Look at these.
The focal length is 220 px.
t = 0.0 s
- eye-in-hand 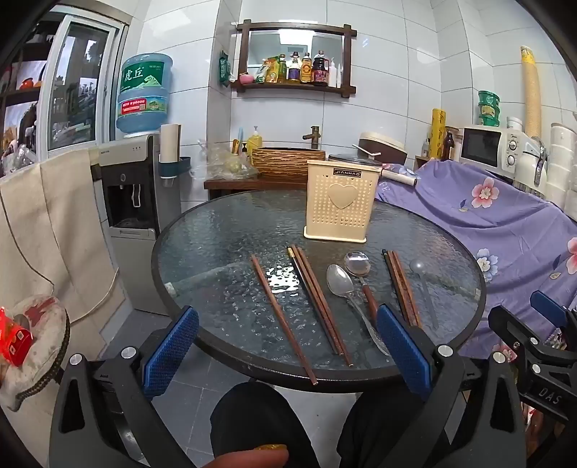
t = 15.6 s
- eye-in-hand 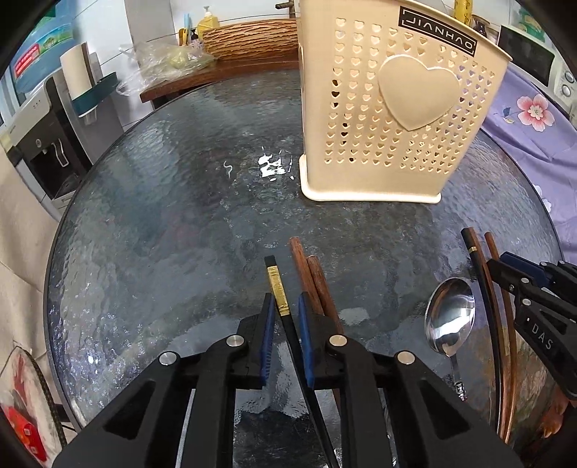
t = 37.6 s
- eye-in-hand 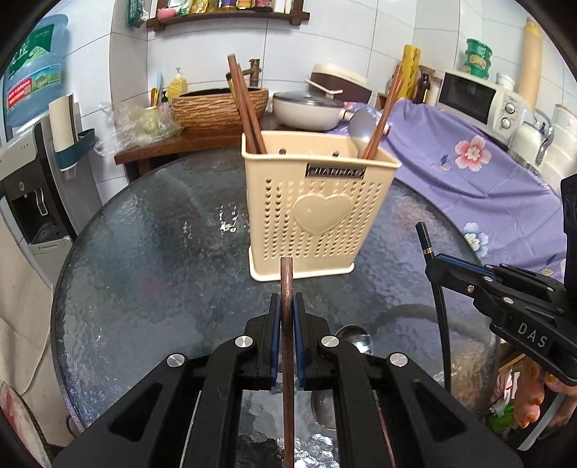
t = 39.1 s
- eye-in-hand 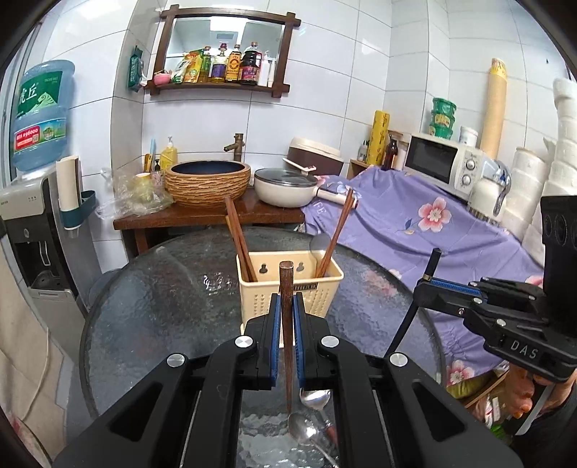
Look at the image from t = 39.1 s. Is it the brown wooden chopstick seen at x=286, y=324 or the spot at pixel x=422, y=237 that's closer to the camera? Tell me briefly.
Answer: The brown wooden chopstick seen at x=286, y=324 is nearer.
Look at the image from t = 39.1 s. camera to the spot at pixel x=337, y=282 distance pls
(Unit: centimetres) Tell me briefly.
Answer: About 30.2 cm.
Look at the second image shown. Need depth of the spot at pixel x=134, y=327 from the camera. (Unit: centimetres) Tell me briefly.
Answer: 12.1 cm or so.
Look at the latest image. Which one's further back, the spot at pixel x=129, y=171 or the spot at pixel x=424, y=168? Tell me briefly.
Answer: The spot at pixel x=424, y=168, I'd say.
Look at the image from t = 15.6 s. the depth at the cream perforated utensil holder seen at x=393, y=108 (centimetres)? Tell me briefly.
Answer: The cream perforated utensil holder seen at x=393, y=108 sits about 10.1 cm away.
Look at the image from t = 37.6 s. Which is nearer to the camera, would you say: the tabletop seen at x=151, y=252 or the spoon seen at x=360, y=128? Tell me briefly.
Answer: The spoon is closest.
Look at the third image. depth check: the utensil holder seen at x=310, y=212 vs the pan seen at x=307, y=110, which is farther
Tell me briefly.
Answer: The pan is deeper.
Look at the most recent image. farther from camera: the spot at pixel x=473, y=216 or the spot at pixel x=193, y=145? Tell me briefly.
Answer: It would be the spot at pixel x=193, y=145.
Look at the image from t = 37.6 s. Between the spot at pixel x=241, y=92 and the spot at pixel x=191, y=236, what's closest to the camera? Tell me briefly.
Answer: Closer: the spot at pixel x=241, y=92
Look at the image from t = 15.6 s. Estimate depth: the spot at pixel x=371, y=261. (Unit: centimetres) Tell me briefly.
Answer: Around 14.5 cm.
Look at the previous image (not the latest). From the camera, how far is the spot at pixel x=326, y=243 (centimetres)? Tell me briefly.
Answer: The depth is 23.7 cm.
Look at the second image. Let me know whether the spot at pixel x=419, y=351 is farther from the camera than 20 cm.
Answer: no
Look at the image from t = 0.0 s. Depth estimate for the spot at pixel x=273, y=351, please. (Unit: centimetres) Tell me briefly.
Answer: Approximately 21.1 cm.
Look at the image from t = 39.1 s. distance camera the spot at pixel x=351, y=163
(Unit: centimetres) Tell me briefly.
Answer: Roughly 137.8 cm.
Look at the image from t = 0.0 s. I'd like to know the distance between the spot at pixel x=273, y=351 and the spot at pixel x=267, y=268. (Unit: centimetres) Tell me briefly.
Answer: It comes to 16.1 cm.
